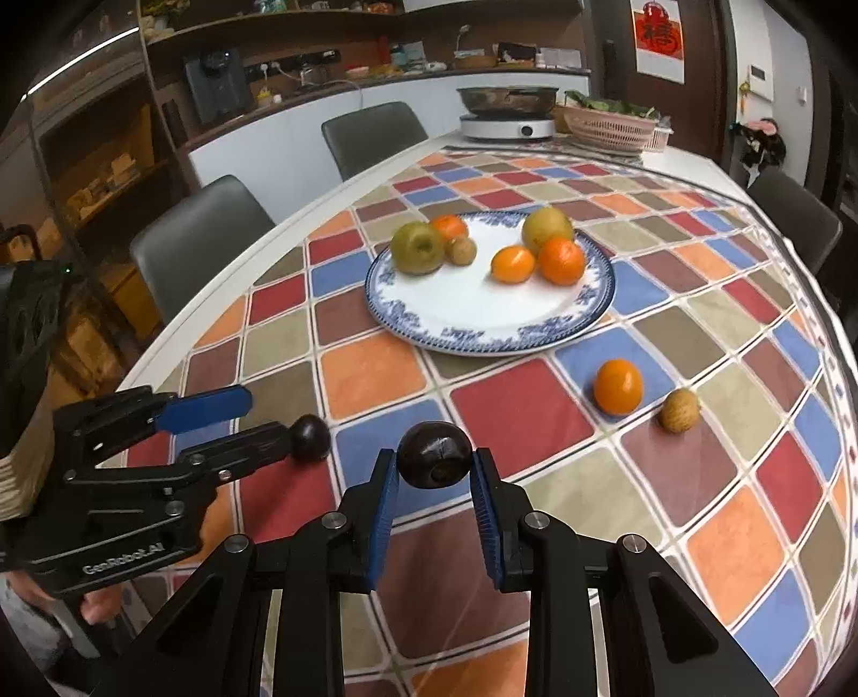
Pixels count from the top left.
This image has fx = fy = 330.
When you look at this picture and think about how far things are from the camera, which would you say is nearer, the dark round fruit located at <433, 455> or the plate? The dark round fruit.
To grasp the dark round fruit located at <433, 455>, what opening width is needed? About 1.0 inches.
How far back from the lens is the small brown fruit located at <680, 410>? About 5.8 inches.
